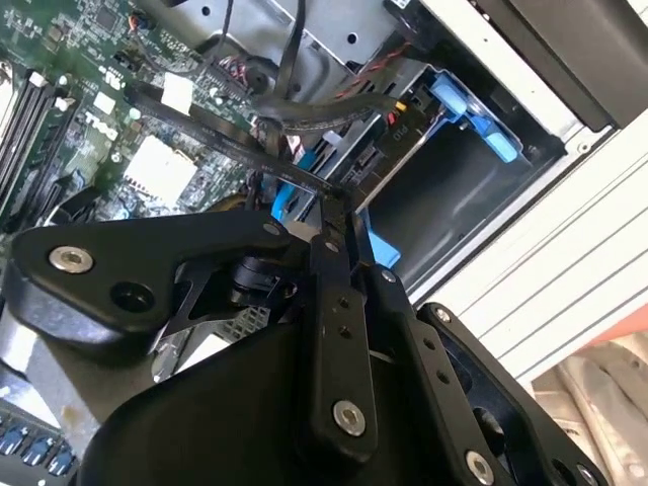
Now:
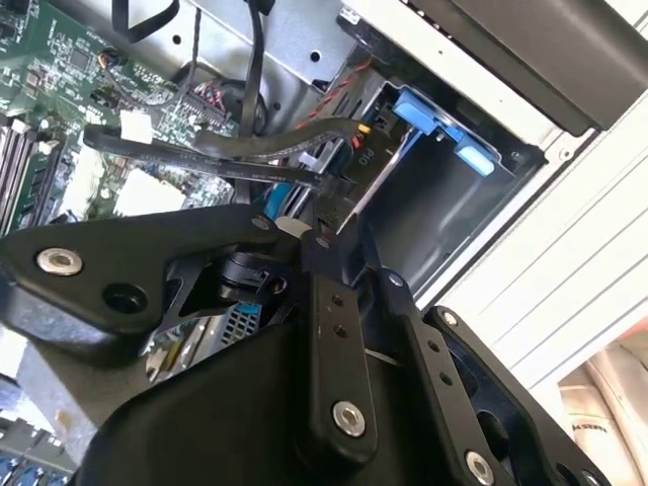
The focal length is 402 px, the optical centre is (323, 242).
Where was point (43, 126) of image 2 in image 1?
[60, 82]
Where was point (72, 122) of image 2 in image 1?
[91, 81]
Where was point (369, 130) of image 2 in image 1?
[405, 108]
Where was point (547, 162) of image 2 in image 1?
[566, 153]
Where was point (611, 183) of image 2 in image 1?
[600, 194]
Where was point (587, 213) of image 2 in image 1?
[576, 220]
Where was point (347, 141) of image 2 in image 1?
[384, 116]
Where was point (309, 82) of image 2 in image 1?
[343, 63]
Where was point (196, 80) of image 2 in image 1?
[222, 53]
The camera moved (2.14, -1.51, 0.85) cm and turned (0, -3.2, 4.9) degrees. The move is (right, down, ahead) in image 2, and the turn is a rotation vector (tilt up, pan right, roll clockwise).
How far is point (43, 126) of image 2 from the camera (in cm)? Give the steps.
In image 1: (60, 82)
Lens distortion: small
Without the rotation = (60, 82) rotated by (0, 3.2, -4.9) degrees = (79, 109)
Parallax in x = 79 − 43 = 36 px
Pixels from centre = 79 − 323 = -244 px
Depth = (focal length × move right − pixels from centre × move ahead) / parallax = (402 × 2.14 − (-244) × 0.85) / 36 = (860.28 − (-207.4)) / 36 = 1067.68 / 36 = 29.7 cm
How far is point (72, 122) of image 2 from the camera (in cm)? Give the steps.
In image 1: (91, 81)
Lens distortion: small
Without the rotation = (91, 81) rotated by (0, 3.2, -4.9) degrees = (108, 105)
Parallax in x = 108 − 72 = 36 px
Pixels from centre = 108 − 323 = -215 px
Depth = (focal length × move right − pixels from centre × move ahead) / parallax = (402 × 2.14 − (-215) × 0.85) / 36 = (860.28 − (-182.75)) / 36 = 1043.03 / 36 = 29.0 cm
